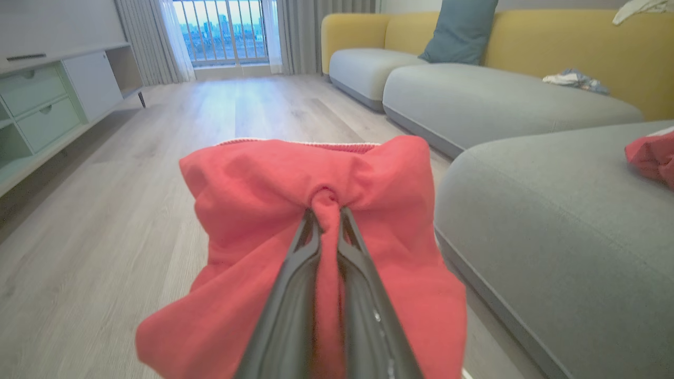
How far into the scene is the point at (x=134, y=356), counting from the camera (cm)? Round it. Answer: 53 centimetres.
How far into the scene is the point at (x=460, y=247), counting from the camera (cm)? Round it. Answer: 60 centimetres.
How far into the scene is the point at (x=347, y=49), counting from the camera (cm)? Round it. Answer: 248 centimetres.
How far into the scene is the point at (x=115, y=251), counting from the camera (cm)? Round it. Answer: 78 centimetres.
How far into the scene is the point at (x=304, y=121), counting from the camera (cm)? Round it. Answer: 178 centimetres.
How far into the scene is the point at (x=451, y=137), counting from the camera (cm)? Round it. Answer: 119 centimetres.
